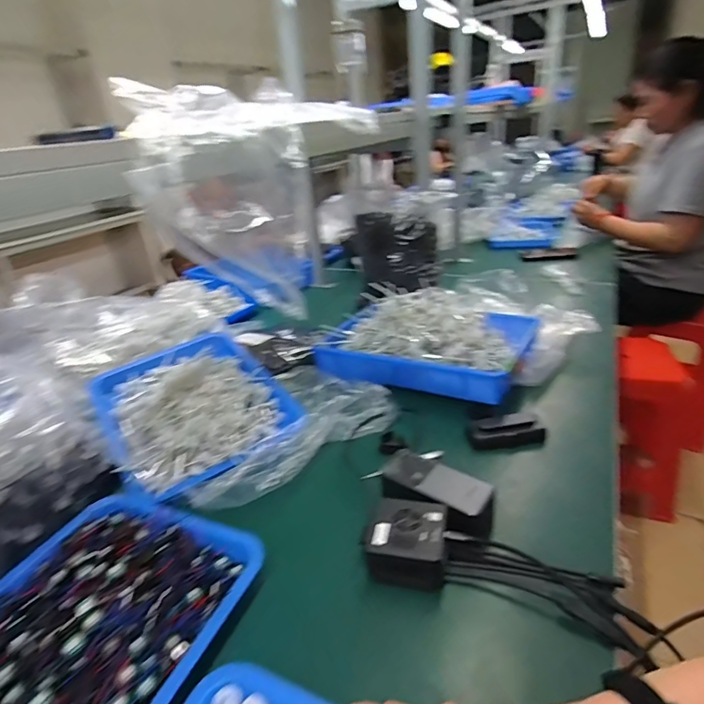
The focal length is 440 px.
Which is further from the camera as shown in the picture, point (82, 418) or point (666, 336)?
point (666, 336)

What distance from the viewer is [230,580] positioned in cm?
45.0

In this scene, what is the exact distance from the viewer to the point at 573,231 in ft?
5.63

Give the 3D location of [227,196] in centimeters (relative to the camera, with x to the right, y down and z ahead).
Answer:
(-13.6, -16.9, 48.2)

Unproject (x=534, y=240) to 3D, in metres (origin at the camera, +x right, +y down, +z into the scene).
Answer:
(0.609, -0.371, 1.481)

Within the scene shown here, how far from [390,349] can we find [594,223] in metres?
1.13

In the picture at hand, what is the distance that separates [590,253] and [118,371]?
4.338 ft

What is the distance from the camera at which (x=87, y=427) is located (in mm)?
645

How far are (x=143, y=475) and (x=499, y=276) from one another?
0.73m

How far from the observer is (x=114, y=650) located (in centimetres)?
38.1

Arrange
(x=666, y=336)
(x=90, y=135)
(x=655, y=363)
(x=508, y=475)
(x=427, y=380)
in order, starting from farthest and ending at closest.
(x=666, y=336) > (x=655, y=363) > (x=427, y=380) > (x=508, y=475) > (x=90, y=135)

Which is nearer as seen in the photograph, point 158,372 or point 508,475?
point 508,475

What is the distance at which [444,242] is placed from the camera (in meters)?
1.36

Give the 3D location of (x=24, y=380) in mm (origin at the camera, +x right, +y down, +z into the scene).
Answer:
(-470, 41, 637)

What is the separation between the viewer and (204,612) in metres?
0.42

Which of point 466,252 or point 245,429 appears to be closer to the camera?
point 245,429

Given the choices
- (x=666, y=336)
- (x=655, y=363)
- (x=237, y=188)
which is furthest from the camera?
(x=666, y=336)

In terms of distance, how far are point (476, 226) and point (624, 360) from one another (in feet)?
2.04

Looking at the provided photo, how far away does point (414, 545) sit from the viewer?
0.43m

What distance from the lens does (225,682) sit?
0.36 metres

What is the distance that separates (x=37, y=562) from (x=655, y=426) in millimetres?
1662

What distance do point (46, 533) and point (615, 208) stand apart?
194.7 cm

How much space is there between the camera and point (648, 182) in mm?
1497
